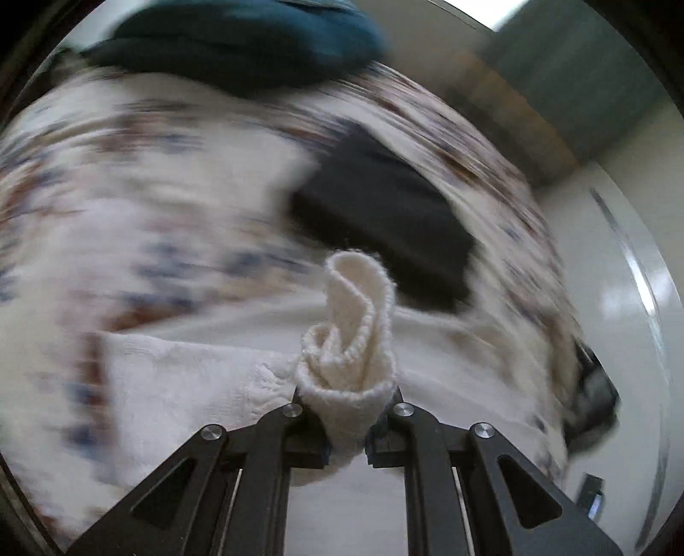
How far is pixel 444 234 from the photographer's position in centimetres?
40.4

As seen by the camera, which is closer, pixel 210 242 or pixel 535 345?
pixel 210 242

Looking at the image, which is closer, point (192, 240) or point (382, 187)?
point (192, 240)

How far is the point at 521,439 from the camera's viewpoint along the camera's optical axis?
1.186 ft

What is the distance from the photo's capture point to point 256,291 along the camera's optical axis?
286 millimetres

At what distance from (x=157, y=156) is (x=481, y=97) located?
1.387 metres

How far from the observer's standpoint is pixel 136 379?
0.179 m

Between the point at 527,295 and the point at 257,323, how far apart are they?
633 mm

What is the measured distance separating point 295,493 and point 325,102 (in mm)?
728

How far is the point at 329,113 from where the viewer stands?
0.497 metres

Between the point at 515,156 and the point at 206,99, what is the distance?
1.428 m

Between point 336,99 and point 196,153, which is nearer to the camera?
point 196,153

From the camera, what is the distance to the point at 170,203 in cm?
27.2

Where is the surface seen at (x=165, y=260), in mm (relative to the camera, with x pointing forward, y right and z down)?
(248, -204, -36)

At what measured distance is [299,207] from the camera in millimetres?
322

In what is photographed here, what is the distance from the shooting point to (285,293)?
30.1cm

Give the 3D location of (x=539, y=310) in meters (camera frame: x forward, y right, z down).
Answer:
(0.519, 0.489, 0.047)

